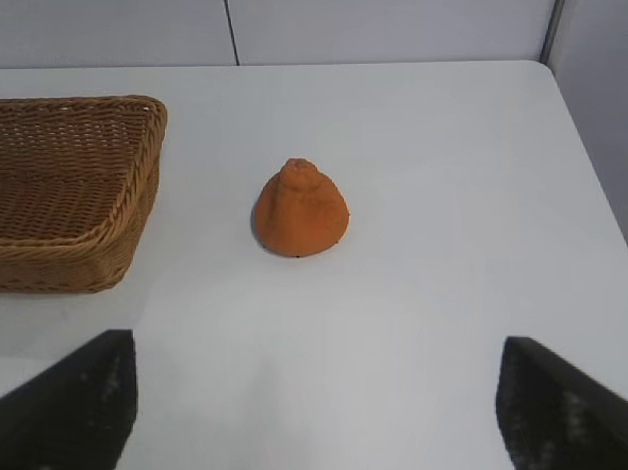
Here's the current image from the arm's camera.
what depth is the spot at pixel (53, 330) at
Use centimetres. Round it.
About 43cm from the camera.
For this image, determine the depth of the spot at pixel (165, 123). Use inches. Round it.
Maybe 19in.
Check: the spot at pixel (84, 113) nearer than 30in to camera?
yep
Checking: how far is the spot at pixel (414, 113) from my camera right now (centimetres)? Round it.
62cm, roughly.
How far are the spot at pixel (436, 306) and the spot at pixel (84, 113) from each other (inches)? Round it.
It comes to 14in.
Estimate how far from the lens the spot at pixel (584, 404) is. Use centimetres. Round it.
9cm, roughly.
